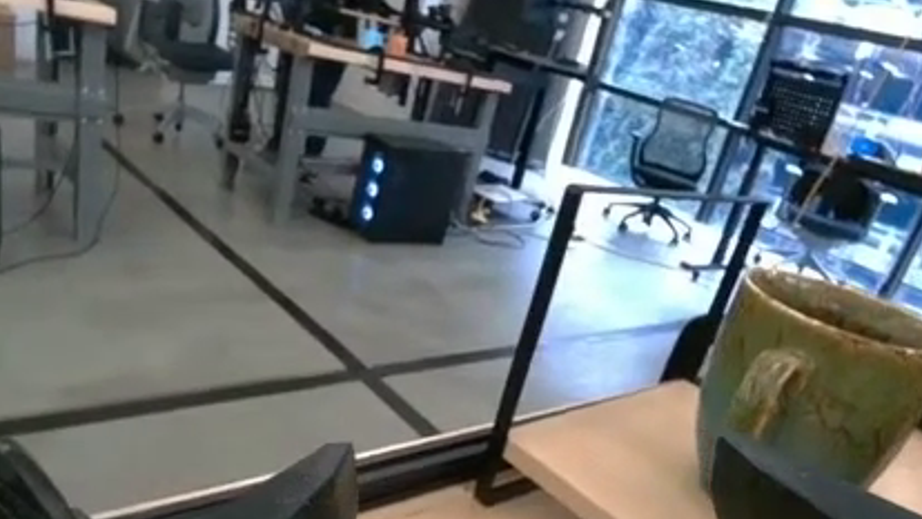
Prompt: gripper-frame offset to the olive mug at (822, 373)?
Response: right by 0.142 m, then down by 0.060 m, then forward by 0.190 m

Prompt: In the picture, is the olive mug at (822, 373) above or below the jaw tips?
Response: above

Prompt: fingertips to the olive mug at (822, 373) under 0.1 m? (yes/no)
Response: no

